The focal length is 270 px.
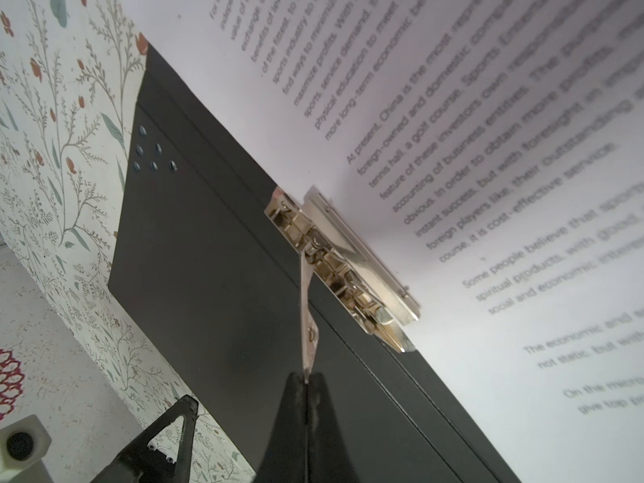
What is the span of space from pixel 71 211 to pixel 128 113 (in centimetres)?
19.4

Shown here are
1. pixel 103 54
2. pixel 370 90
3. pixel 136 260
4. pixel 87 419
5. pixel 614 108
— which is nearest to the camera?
pixel 614 108

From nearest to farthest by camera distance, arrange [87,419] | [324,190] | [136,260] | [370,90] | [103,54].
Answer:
[370,90] < [324,190] < [103,54] < [136,260] < [87,419]

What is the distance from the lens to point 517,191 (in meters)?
0.088

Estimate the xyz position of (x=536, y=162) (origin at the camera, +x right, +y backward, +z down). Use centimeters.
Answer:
(6.4, -8.3, -2.2)

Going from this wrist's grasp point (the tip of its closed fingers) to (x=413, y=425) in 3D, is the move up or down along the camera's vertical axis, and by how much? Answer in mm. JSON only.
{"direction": "down", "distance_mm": 46}

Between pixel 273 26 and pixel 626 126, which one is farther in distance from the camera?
pixel 273 26

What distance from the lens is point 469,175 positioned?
0.304 ft

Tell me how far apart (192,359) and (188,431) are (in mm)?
57

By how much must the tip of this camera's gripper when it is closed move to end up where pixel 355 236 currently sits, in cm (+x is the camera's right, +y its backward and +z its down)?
(2.1, -2.5, -5.1)

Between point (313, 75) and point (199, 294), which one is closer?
point (313, 75)

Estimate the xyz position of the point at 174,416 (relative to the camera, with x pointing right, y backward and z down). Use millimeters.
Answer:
(-133, -238, 147)

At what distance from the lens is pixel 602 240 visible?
0.084m

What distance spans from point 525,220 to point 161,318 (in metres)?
0.295

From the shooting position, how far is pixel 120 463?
0.149 meters

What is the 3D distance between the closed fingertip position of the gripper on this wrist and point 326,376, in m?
0.085

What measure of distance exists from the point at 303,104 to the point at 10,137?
403mm

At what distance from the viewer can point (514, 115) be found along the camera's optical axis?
0.081 meters

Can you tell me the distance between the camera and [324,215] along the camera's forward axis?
121mm

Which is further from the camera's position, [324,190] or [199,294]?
[199,294]

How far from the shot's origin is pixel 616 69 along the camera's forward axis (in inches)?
2.74

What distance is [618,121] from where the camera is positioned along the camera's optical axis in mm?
73

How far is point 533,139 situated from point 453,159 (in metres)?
0.021

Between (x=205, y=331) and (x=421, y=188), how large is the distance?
20.9 centimetres

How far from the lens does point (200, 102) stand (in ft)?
0.445

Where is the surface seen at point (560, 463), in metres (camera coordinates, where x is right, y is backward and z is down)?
(0.098, -0.118, 0.085)

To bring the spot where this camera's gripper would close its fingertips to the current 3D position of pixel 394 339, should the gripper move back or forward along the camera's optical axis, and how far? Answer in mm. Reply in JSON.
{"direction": "forward", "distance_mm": 37}
